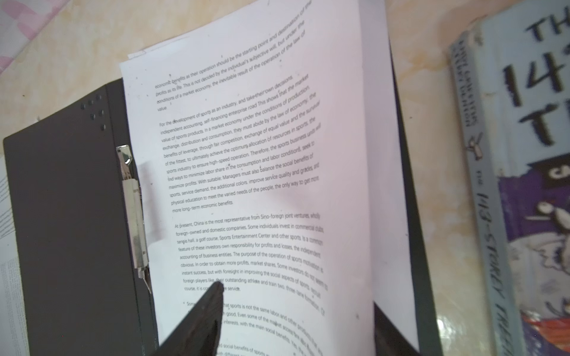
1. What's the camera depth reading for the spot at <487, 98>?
The depth is 90 millimeters.
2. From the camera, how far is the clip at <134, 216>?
Depth: 163 millimeters.
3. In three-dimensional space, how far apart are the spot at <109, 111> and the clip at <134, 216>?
I get 117 millimeters.
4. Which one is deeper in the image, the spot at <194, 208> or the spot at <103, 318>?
The spot at <103, 318>, by depth.
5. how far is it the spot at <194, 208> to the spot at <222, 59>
~115 millimeters
